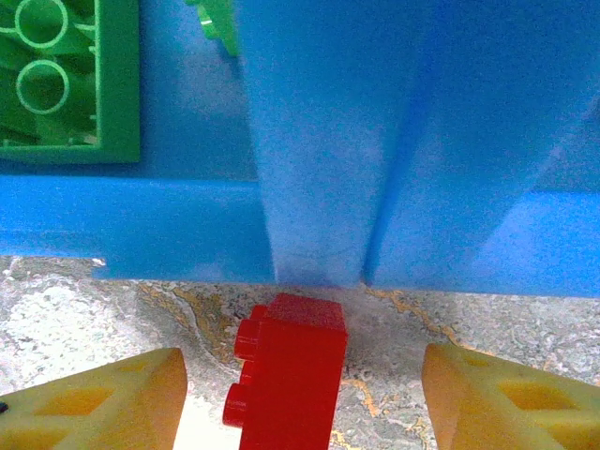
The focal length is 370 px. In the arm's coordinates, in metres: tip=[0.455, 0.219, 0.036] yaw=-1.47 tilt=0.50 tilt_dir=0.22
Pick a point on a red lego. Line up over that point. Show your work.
Red lego: at (291, 375)
Where the gripper would land: (305, 364)
Gap right in the image ≈ -0.003 m
Gap up in the image ≈ 0.002 m
Image right, in the arm's axes = (cos(yaw), sin(yaw)) = (cos(-1.47), sin(-1.47)) = (0.101, -0.995)
Image up, in the arm's axes = (-sin(yaw), cos(yaw)) = (0.995, 0.101)
Move = gap right × image right + gap up × image up = -0.003 × (0.101, -0.995) + 0.002 × (0.995, 0.101) = (0.002, 0.003) m
Goal = tip + move = (0.455, 0.219) + (0.002, 0.003) = (0.457, 0.222) m
Distance to move = √(0.002² + 0.003²) = 0.004 m
Lined up before the move (within 0.02 m)? 0.004 < 0.02, so yes
